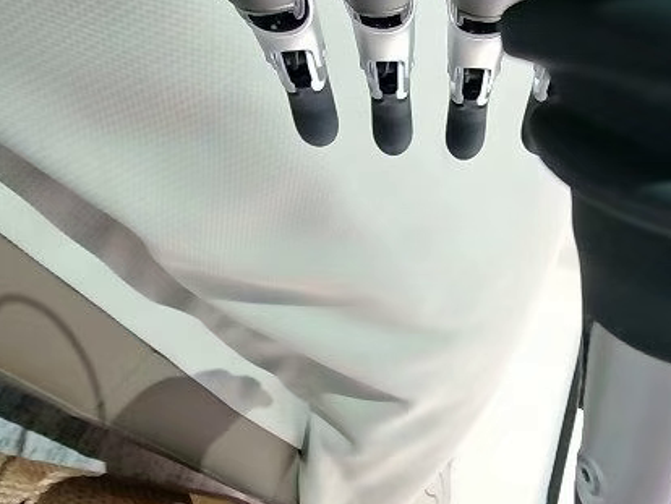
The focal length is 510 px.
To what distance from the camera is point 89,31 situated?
0.23m

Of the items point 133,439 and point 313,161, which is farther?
point 133,439

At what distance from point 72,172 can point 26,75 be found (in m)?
0.05

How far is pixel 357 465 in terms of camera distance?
20.11 inches

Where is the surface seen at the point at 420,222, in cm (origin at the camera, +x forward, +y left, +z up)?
(33.5, -5.8, 1.9)

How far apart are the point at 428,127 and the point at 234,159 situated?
4.67 inches

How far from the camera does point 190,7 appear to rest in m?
0.23

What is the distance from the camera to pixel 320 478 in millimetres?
533

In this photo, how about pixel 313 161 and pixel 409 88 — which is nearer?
pixel 409 88

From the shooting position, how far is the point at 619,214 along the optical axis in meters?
0.05

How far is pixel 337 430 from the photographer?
19.11 inches

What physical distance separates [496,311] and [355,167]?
219 mm

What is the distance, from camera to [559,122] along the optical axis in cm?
5.7

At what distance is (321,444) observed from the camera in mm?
507

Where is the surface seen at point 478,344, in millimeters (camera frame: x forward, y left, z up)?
(431, -128, -83)

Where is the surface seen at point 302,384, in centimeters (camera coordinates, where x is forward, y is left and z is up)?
(46.2, 2.7, -12.0)

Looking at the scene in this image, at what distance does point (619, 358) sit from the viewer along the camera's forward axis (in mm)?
58

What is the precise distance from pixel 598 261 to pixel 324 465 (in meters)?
0.52

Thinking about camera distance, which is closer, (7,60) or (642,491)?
(642,491)

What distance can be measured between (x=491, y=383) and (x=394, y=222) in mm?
251

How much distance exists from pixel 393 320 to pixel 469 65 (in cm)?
25.8

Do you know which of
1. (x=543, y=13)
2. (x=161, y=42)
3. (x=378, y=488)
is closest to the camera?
(x=543, y=13)

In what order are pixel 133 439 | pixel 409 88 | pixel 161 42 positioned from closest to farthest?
pixel 409 88, pixel 161 42, pixel 133 439
